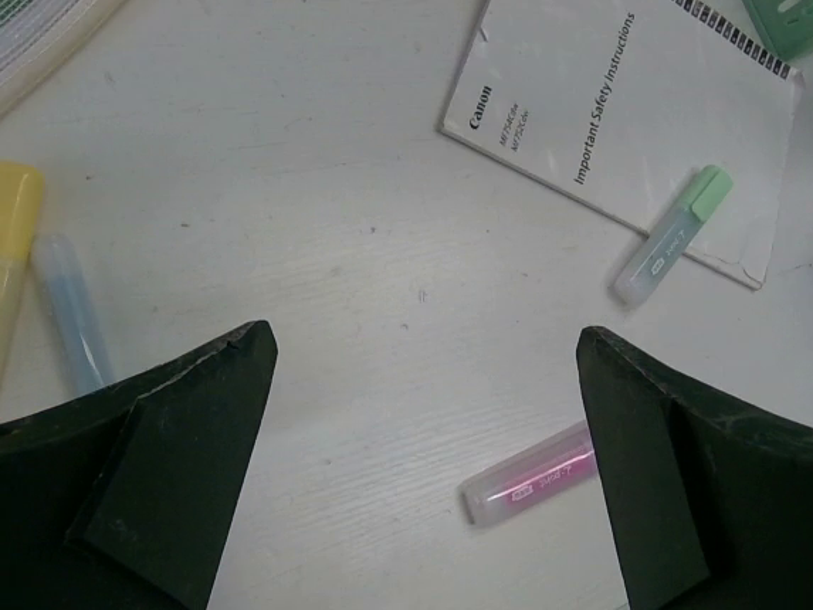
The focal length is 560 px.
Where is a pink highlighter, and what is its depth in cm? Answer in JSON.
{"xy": [559, 461], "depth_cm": 30.6}
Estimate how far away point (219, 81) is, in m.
0.290
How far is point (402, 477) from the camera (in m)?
0.288
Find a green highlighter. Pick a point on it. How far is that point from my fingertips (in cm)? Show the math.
Where the fingertips would meet: pixel (423, 337), depth ≈ 14.9 cm
Green highlighter: pixel (698, 202), depth ≈ 36.3 cm
Ahead = object depth − fingertip depth = 36.3 − 14.9 = 21.4 cm
Right of the fingertips ≈ 17.3 cm
Down from the fingertips ≈ -6.5 cm
Total distance = √(ahead² + right² + down²) = √(21.4² + 17.3² + (-6.5)²) = 28.3 cm
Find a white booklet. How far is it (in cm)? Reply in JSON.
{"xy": [606, 85], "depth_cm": 37.2}
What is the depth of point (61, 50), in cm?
26.0
